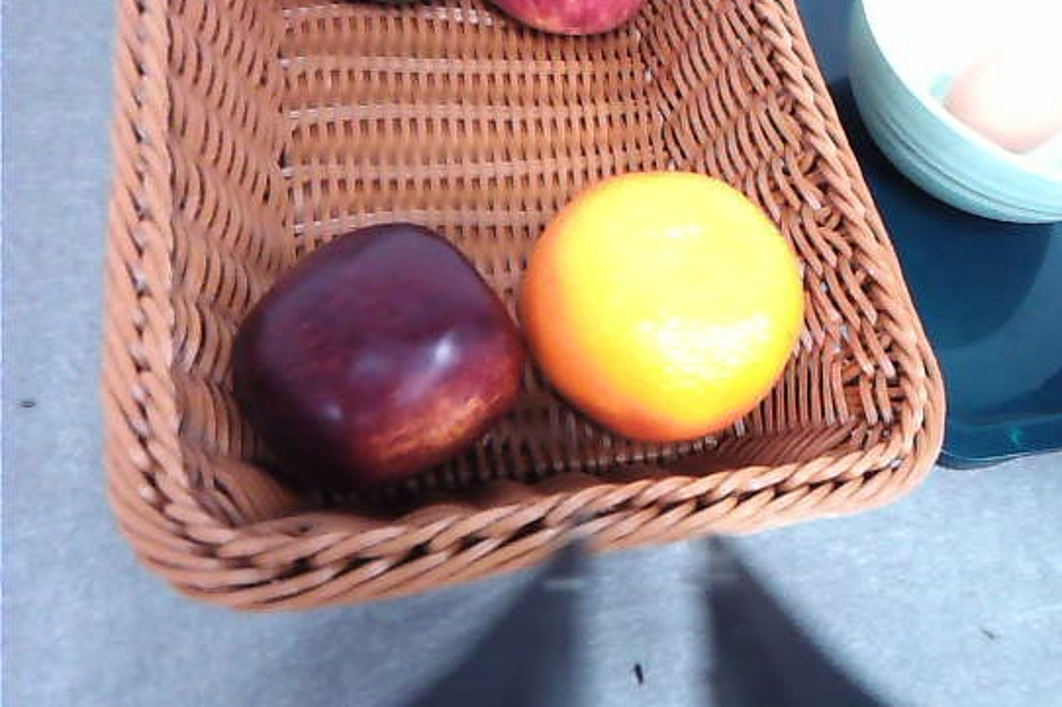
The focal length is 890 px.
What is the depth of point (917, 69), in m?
0.371
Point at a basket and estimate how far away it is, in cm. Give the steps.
Position in the image: (196, 267)
Edges: (110, 243), (890, 243)
Size in pixels = 890 - 110 = 780 px
True size ≈ 19.7 cm
Depth = focal length × true size / size in pixels = 890 × 19.7 / 780 = 22.5 cm
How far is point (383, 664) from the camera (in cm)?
23.2
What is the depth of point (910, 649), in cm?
26.9
